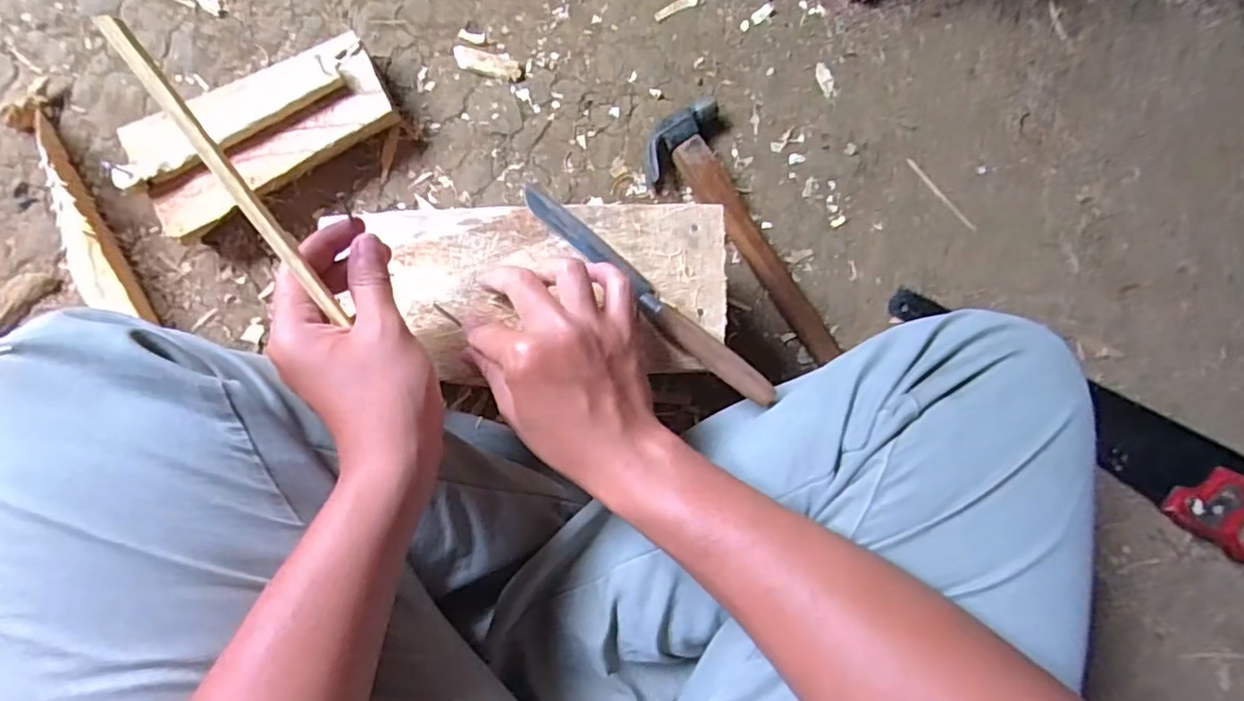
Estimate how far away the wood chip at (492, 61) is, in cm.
55.9
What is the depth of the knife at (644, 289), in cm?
41.9
